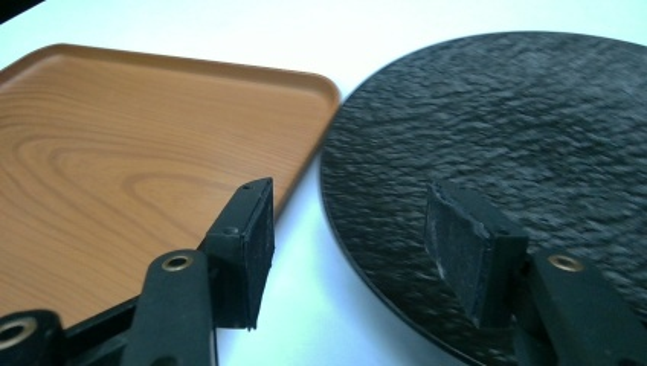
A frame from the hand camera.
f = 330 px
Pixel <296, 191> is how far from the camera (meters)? Approximately 0.192 m
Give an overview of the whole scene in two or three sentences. On a pale, brightly lit surface, a brown tray with a wood-grain pattern and rounded corners sits on the left, and a round black slab with a rough, slate-like texture sits on the right. Both are empty and partly cut off by the edges of the photo. Two black gripper fingers reach in from the bottom, open and holding nothing.
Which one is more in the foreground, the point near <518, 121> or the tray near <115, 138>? The point near <518, 121>
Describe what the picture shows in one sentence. A brown wood-grain tray and a round black textured plate lie side by side on a white surface, with the black fingers of a gripper in the foreground.
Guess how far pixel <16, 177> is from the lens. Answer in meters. Approximately 0.244 m
